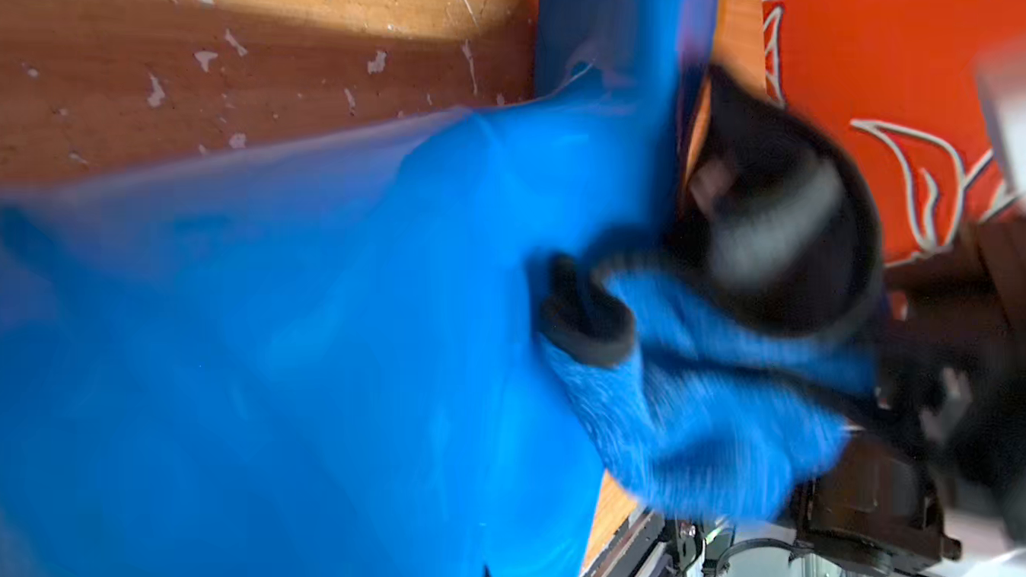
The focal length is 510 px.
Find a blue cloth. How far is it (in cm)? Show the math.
Pixel: (708, 438)
Edges: (648, 504), (725, 313)
Apparent size = √((725 − 648)² + (504 − 313)²) = 206 px
Real size ≈ 7.6 cm
Depth = focal length × real size ÷ apparent size = 510 × 7.6 ÷ 206 = 18.8 cm
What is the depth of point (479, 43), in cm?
23.2
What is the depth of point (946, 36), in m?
0.51
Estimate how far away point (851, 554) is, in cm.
36.5
